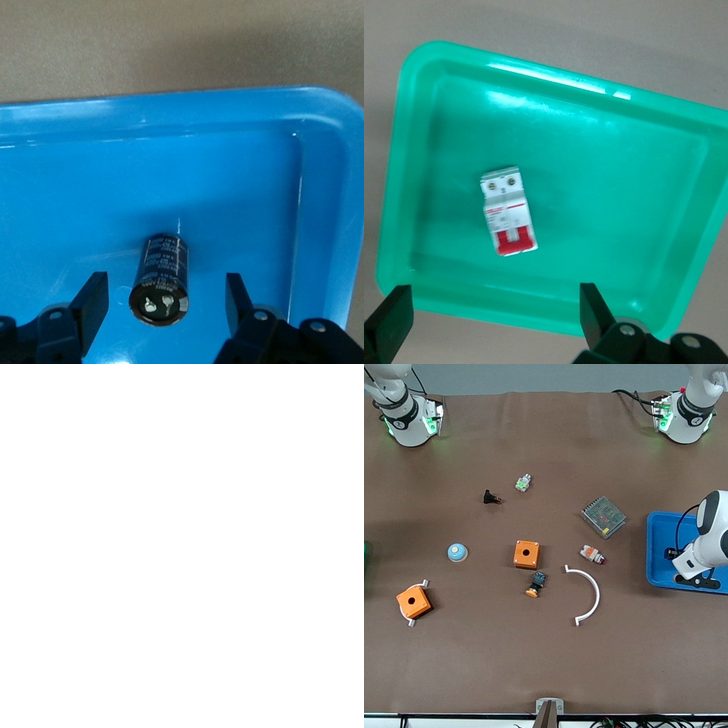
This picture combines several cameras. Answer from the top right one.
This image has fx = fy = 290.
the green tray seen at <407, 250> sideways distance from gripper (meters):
left 0.11
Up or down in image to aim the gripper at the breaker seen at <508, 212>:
up
